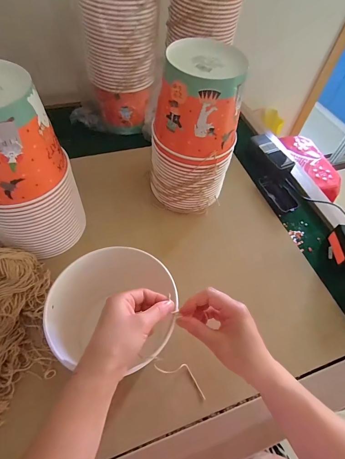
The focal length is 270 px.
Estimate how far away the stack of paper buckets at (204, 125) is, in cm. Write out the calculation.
Edges: (210, 38), (181, 211)
True size ≈ 33.5 cm
Size in the image = √((210 − 181)² + (211 − 38)²) = 175 px
Depth = focal length × true size / size in the image = 270 × 33.5 / 175 = 51.7 cm
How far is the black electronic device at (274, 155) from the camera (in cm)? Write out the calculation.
Edges: (257, 135), (285, 177)
True size ≈ 13.0 cm
Size in the image = √((285 − 257)² + (177 − 135)²) = 50 px
Depth = focal length × true size / size in the image = 270 × 13.0 / 50 = 70.2 cm
